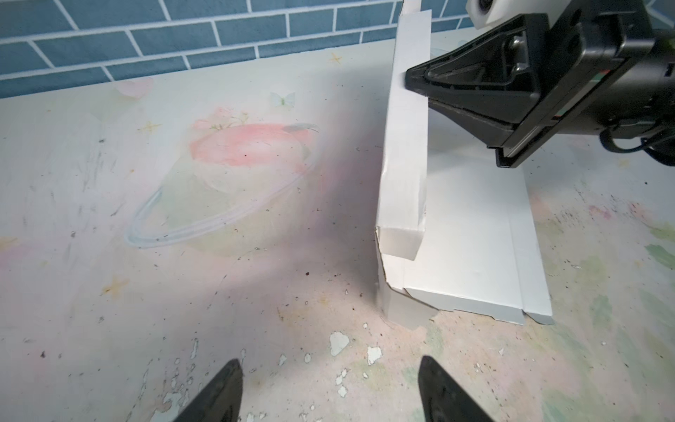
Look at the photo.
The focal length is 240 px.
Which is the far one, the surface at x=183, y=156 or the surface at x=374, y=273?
The surface at x=183, y=156.
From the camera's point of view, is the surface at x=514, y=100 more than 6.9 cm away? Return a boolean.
True
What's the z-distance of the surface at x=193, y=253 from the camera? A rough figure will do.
27 cm.
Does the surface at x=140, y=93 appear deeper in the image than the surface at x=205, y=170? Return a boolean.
True
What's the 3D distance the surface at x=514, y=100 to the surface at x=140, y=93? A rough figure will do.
49 cm.
